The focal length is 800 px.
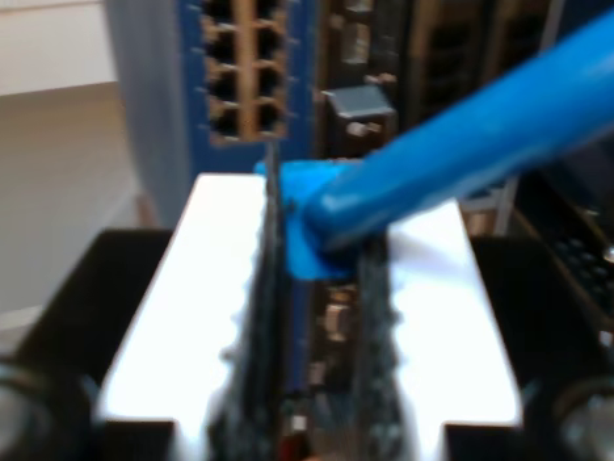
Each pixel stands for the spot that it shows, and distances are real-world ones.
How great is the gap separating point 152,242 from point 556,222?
0.45m

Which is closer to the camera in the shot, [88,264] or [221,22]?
[88,264]

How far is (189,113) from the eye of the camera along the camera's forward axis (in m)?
0.28

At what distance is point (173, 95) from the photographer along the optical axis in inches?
11.63

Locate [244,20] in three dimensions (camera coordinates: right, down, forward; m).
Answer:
(-0.021, -0.069, 0.263)

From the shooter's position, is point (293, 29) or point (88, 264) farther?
point (293, 29)

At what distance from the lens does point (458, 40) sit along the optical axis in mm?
268

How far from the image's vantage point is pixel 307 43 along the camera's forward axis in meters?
0.27

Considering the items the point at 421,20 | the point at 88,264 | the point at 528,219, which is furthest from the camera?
the point at 528,219

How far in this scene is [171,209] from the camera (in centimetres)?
36.0

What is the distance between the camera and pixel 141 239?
3.73 inches

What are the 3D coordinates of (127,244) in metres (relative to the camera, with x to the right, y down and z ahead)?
(-0.021, 0.002, 0.094)

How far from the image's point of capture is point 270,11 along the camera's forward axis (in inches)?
10.28

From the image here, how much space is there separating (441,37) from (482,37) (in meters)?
0.02

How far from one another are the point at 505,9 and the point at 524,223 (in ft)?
0.87

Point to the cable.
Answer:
(547, 101)

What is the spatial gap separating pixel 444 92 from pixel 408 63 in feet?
0.06

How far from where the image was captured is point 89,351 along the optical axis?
0.248ft
